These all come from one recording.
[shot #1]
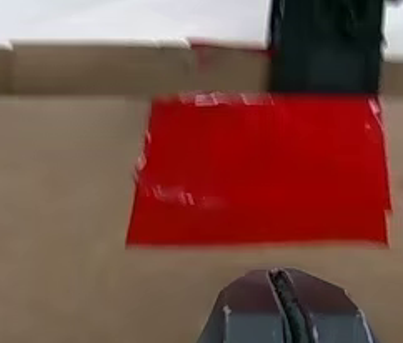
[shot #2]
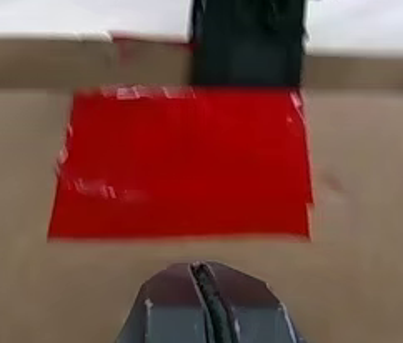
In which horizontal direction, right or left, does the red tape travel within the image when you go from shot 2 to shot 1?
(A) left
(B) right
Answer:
B
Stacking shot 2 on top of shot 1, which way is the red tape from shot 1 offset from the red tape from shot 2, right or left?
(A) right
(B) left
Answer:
A
